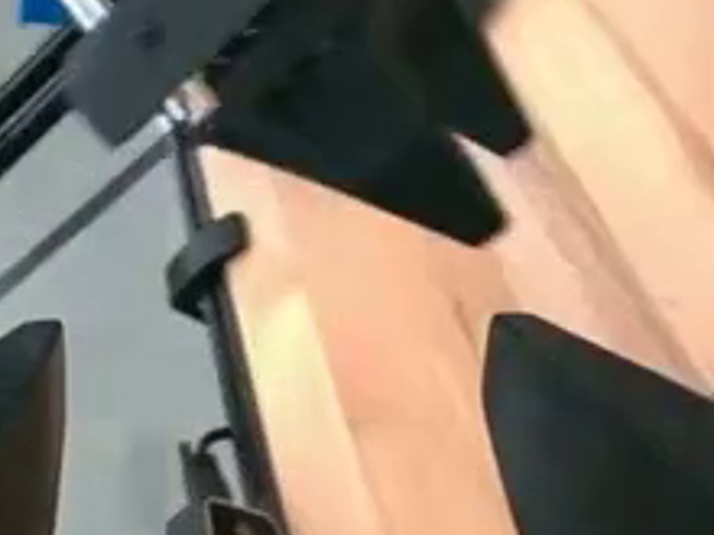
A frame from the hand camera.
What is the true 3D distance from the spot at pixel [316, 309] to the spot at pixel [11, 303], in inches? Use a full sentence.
The straight-line distance between the spot at pixel [316, 309] and the spot at pixel [11, 303] is 82.3 inches.
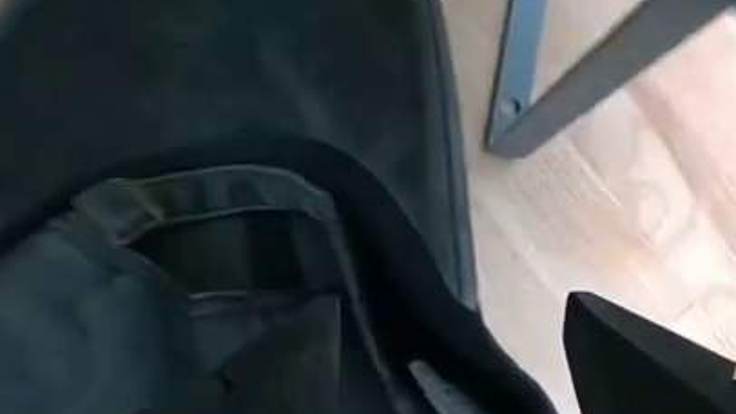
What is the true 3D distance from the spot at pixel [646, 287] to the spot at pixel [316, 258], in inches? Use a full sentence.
The straight-line distance between the spot at pixel [646, 287] and the spot at pixel [316, 258] is 5.4 inches.
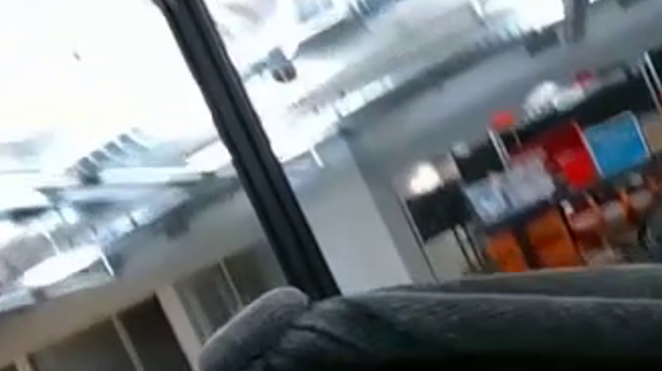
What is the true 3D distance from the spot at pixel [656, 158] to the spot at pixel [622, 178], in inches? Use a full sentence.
The straight-line distance between the spot at pixel [656, 158] and the spot at pixel [622, 178] is 5.1 inches.
